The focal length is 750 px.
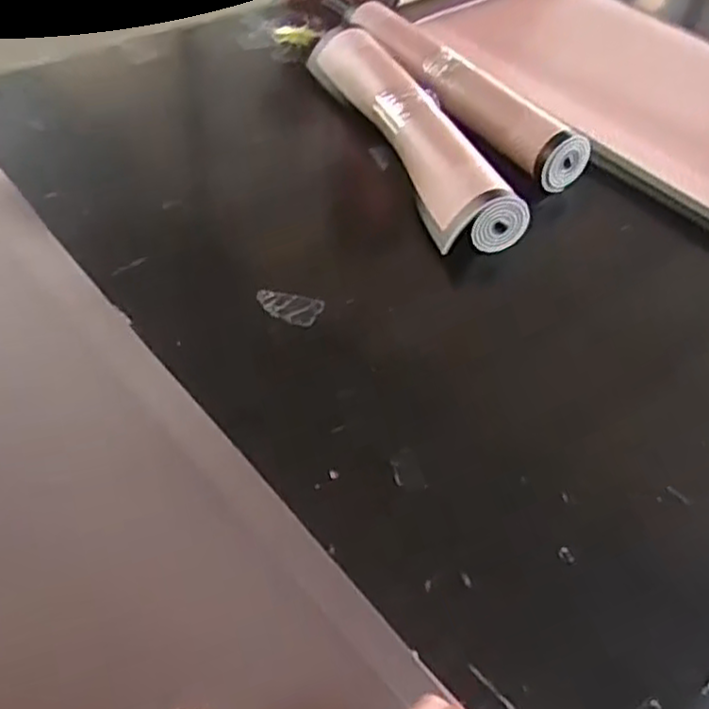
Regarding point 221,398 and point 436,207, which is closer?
point 221,398

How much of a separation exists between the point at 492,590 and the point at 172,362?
385 millimetres

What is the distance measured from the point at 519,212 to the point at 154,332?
1.444 feet

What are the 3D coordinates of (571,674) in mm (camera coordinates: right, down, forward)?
(176, 259, 610)

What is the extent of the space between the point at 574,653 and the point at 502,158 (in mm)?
671

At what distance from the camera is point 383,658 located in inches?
19.17

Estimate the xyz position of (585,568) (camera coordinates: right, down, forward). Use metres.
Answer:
(0.189, 0.175, 0.615)

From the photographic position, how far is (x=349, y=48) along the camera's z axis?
3.838 feet

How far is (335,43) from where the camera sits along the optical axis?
3.905 ft

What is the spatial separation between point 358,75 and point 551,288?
441mm

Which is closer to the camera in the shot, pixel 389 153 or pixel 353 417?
pixel 353 417

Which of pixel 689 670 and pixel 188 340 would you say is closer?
pixel 689 670

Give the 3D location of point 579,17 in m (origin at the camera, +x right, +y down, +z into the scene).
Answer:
(0.413, -0.619, 1.380)

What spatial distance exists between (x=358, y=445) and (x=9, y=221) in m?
0.428

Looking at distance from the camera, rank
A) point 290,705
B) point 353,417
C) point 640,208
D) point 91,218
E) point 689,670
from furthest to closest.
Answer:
point 640,208 → point 91,218 → point 353,417 → point 689,670 → point 290,705

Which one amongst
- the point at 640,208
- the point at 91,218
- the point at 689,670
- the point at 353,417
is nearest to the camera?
the point at 689,670

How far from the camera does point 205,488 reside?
0.592m

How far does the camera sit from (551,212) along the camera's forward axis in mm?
1004

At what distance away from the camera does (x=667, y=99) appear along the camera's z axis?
1.262m

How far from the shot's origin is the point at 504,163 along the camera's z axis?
40.69 inches

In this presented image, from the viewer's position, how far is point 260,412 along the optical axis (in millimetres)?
775

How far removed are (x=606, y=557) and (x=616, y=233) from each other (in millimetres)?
497

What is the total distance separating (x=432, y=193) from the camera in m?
0.934
